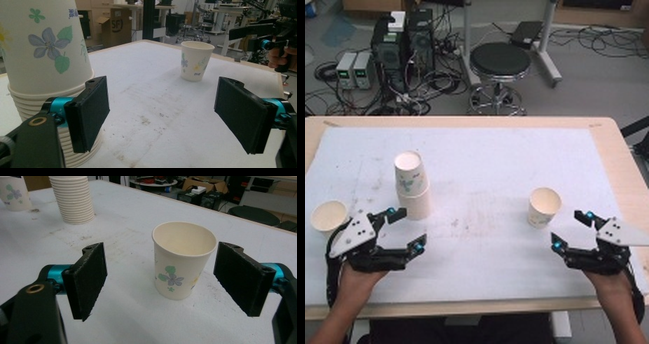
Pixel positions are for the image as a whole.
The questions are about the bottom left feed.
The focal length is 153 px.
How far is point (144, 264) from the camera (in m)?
0.247
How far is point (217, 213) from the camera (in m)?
0.433
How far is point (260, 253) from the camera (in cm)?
28.9
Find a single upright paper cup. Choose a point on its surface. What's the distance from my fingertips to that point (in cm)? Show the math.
Where the fingertips would meet: at (160, 268), depth ≈ 11.2 cm
Single upright paper cup: at (183, 261), depth ≈ 14.6 cm
Forward = object depth - fingertip depth = 14.6 - 11.2 = 3.4 cm
Right of the fingertips ≈ 2.5 cm
Down from the fingertips ≈ -0.5 cm
Straight-line distance = √(forward² + right² + down²) = √(3.4² + 2.5² + (-0.5)²) = 4.2 cm
